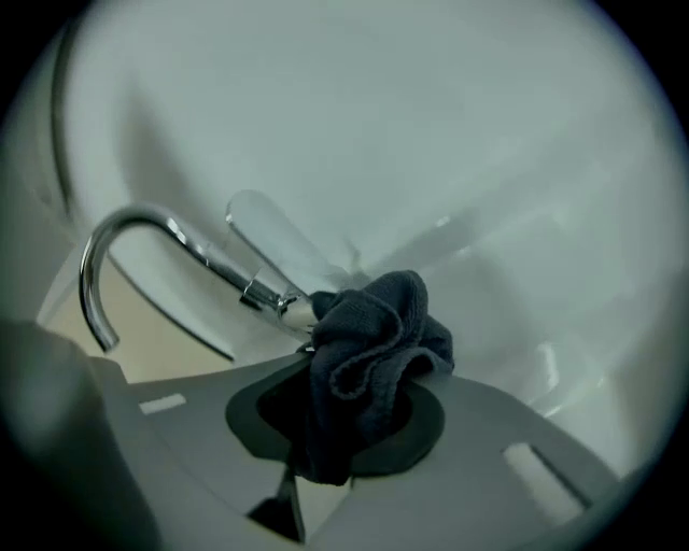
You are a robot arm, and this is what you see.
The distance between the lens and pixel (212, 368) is 56.8 cm.
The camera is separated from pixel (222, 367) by 59.7 cm.
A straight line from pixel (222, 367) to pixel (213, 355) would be 7.1 cm long.
